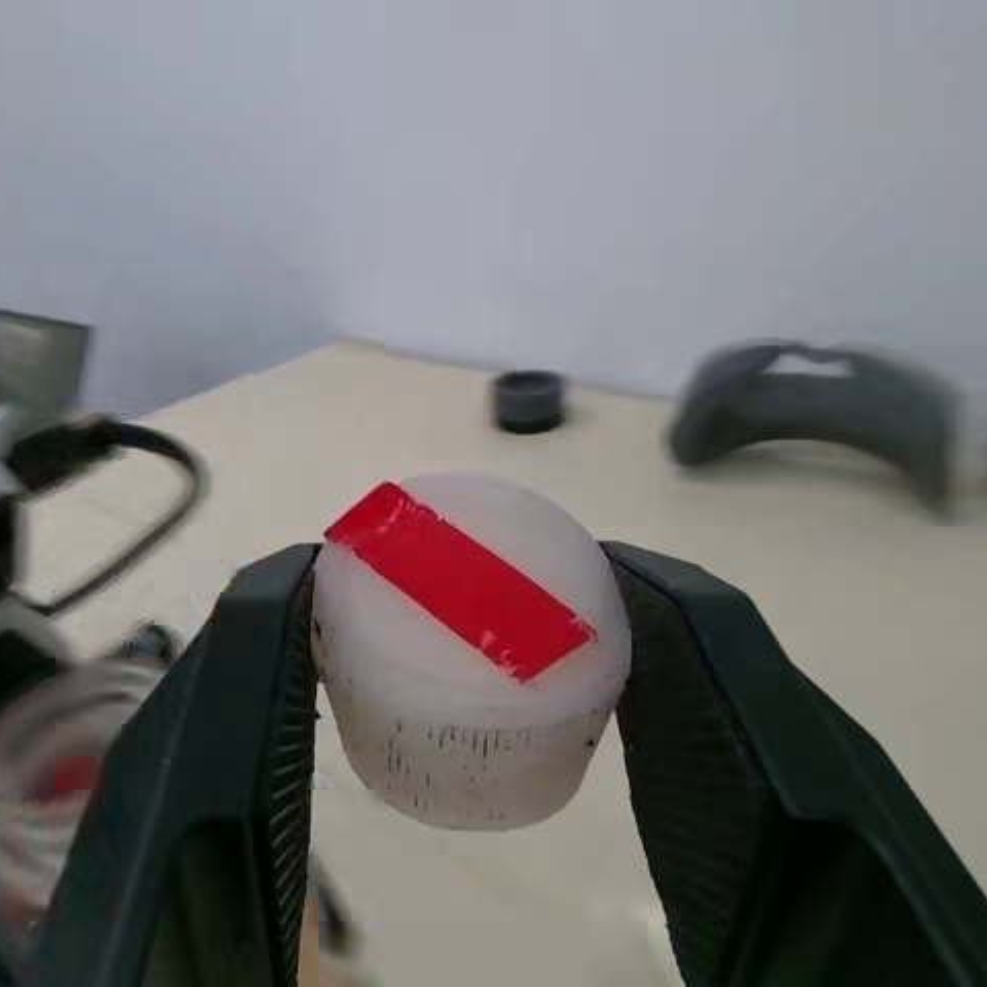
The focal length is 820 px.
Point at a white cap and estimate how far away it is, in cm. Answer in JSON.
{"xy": [467, 646], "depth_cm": 8.0}
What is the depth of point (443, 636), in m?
0.082
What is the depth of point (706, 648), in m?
0.070
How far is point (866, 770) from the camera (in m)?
0.061
